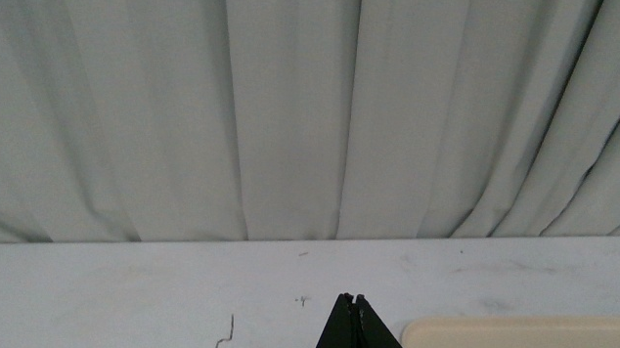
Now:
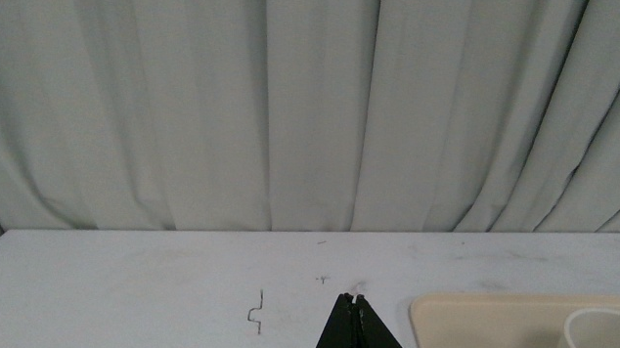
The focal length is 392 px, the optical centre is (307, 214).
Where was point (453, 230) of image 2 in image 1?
[450, 236]
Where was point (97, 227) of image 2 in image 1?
[51, 239]
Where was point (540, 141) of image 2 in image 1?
[551, 139]
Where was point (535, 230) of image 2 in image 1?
[542, 234]
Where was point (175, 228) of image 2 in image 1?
[139, 239]
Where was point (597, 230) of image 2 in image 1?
[610, 233]
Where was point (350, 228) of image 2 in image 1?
[335, 236]
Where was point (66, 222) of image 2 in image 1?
[14, 235]
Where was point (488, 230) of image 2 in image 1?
[489, 235]
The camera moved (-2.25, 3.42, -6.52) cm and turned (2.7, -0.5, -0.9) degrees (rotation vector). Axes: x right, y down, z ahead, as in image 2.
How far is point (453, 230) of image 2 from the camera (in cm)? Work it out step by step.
Match in image 1: (450, 236)
Lens distortion: small
Corrected for the turn = (450, 236) rotated by (-2.7, 0.5, 0.9) degrees = (454, 257)
Shift in y = 257 − 230 = 27 px
Pixels from centre = 257 − 214 = 43 px
Depth = (focal length × move down − pixels from centre × move ahead) ÷ shift = (392 × 3.42 − 43 × (-6.52)) ÷ 27 = (1340.64 − (-280.36)) ÷ 27 = 1621 ÷ 27 = 60.0 cm
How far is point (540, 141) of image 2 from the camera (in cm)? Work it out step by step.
Match in image 1: (551, 139)
Lens distortion: small
Corrected for the turn = (551, 139) rotated by (-2.7, 0.5, 0.9) degrees = (555, 161)
Shift in y = 161 − 141 = 20 px
Pixels from centre = 161 − 214 = -53 px
Depth = (focal length × move down − pixels from centre × move ahead) ÷ shift = (392 × 3.42 − (-53) × (-6.52)) ÷ 20 = (1340.64 − 345.56) ÷ 20 = 995.08 ÷ 20 = 49.8 cm
